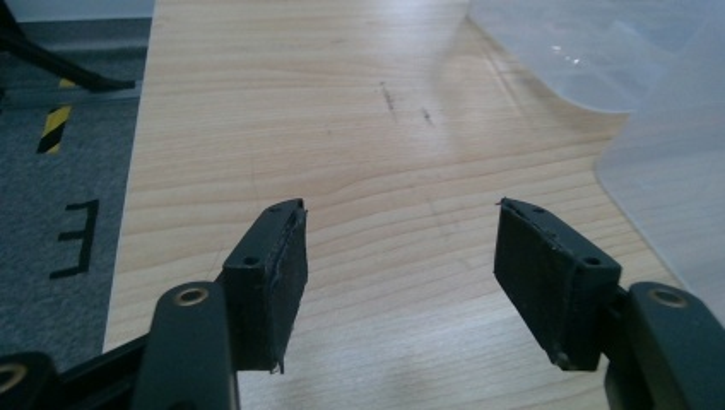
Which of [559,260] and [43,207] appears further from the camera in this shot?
[43,207]

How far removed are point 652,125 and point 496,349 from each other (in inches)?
5.15

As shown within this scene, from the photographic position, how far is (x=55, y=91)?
3.824 ft

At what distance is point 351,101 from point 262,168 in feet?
0.241

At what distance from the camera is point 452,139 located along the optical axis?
0.713ft

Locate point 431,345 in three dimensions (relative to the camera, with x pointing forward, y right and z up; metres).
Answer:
(0.145, 0.027, -0.055)

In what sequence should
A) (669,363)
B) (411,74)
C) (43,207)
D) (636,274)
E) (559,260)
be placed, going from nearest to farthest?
1. (669,363)
2. (559,260)
3. (636,274)
4. (411,74)
5. (43,207)

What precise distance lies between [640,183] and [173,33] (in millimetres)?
300

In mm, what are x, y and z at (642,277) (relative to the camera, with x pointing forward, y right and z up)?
(172, 131, -34)

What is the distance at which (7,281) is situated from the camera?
0.802 meters

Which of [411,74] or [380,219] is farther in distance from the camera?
[411,74]

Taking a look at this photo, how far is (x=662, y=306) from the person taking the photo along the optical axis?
0.063 metres

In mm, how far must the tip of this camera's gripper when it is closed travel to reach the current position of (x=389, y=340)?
56

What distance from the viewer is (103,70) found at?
1189mm

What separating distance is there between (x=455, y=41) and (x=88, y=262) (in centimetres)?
92.7

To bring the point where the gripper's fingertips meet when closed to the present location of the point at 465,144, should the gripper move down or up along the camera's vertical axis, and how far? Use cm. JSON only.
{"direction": "up", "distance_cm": 4.3}

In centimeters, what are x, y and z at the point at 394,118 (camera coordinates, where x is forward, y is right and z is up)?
(22.3, 1.9, 5.2)

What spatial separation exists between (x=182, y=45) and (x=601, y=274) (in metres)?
0.273

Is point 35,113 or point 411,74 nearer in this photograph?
point 411,74

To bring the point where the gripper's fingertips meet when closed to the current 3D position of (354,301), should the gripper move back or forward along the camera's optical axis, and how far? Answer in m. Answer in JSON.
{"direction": "forward", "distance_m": 0.040}

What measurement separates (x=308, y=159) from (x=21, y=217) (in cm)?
106.2

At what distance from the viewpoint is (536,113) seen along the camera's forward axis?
0.785 ft

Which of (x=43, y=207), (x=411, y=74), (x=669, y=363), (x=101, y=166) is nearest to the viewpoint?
(x=669, y=363)

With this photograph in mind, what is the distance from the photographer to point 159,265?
0.156 metres

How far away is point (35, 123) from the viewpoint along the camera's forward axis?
1.078m

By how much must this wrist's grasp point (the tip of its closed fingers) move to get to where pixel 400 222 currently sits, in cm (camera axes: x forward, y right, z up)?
(6.6, 0.9, -0.1)

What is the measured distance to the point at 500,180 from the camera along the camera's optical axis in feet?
0.662
